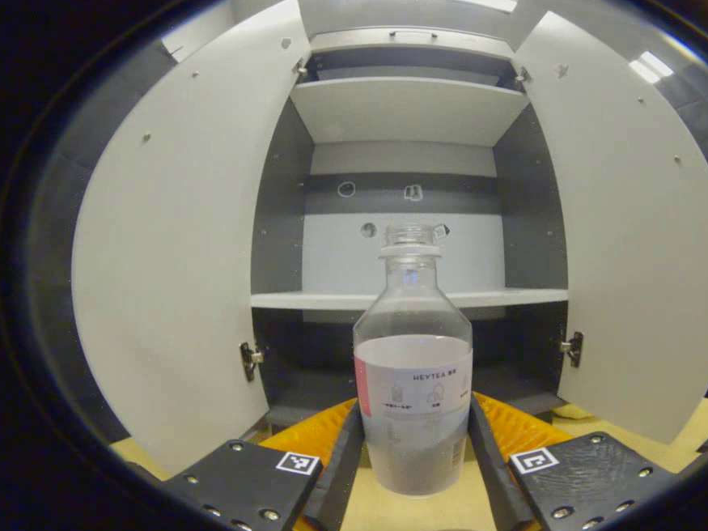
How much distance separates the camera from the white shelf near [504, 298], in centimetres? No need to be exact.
Around 28 centimetres
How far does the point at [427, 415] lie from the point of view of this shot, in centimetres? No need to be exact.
Around 9 centimetres
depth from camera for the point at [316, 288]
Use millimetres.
Around 623 millimetres
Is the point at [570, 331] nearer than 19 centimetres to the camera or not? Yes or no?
No
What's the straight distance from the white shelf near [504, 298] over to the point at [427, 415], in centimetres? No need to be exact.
Around 25 centimetres
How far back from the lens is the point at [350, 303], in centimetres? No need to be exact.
Around 31 centimetres
